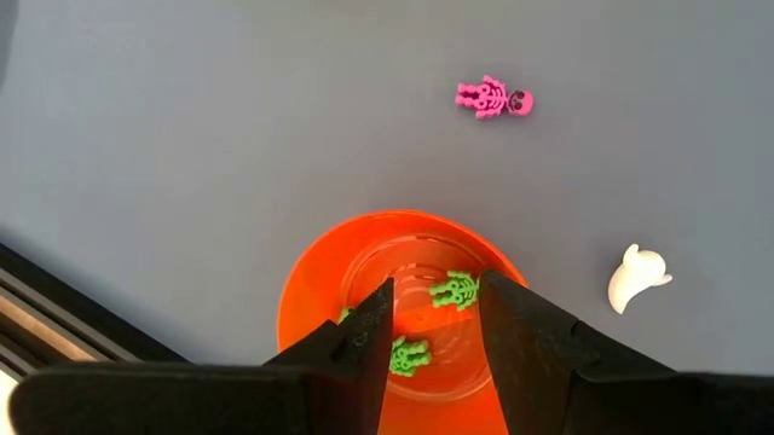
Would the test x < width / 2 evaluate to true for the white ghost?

no

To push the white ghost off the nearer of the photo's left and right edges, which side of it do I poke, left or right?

left

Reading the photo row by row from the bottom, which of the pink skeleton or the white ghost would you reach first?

the white ghost

